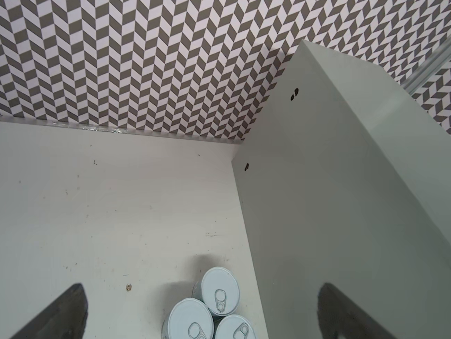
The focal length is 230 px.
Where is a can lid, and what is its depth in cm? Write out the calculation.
Position in the image: (189, 321)
Endpoints: (167, 324), (213, 324)
Size in the image = 213 − 167 = 46 px
Actual size ≈ 7.3 cm
Depth = focal length × actual size / size in the image = 230 × 7.3 / 46 = 36.5 cm
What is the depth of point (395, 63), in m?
0.678
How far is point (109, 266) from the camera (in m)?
0.435
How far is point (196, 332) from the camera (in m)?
0.362
